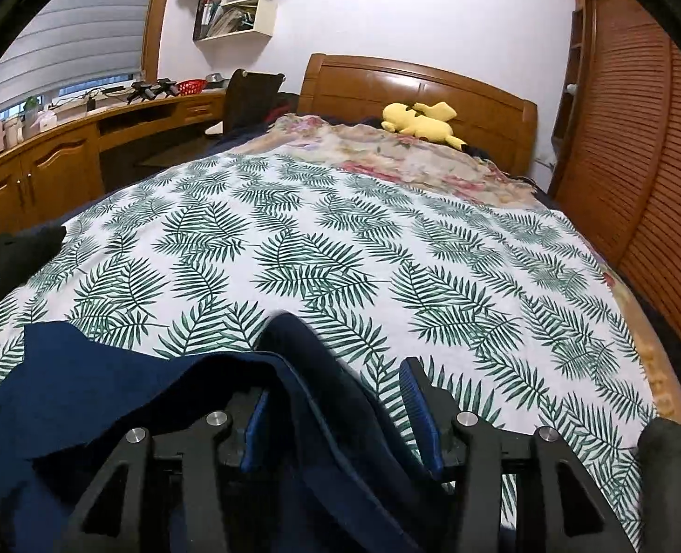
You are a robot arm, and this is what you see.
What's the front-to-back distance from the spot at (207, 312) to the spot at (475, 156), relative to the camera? approximately 91.5 cm
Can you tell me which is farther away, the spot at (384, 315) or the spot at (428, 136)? the spot at (428, 136)
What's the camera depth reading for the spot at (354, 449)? approximately 10.0 cm
